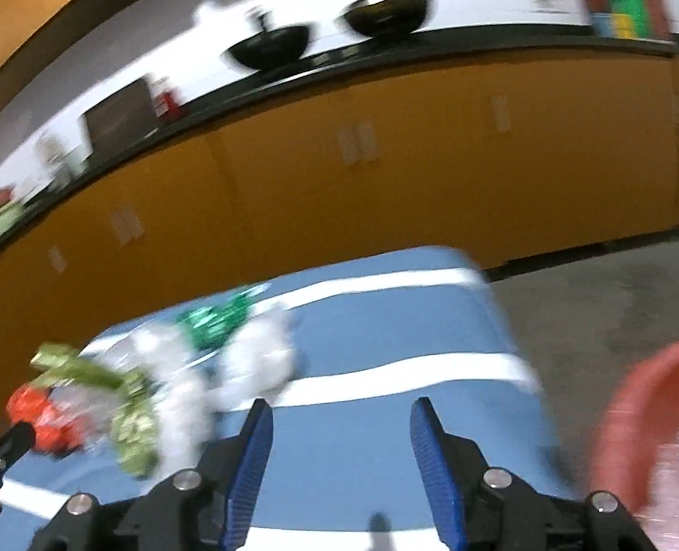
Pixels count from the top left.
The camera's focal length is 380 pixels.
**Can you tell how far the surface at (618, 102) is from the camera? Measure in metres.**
Approximately 0.824 metres.

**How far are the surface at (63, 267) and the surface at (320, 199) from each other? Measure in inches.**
About 40.4 inches.

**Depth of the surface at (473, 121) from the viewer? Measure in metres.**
Somewhere near 0.918 metres.

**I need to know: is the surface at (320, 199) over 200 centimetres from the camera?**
no

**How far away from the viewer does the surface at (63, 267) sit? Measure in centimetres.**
Roughly 115.9 centimetres from the viewpoint.

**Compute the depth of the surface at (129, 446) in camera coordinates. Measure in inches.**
Somewhere near 9.0 inches.

